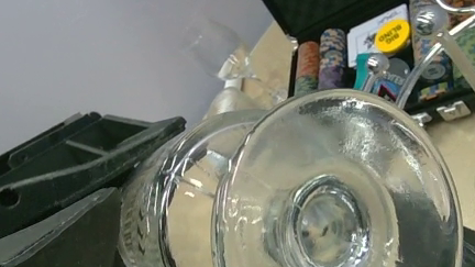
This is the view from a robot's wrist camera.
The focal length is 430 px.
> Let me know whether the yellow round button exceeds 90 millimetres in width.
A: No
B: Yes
A: No
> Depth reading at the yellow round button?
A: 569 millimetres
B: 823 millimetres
A: 569 millimetres
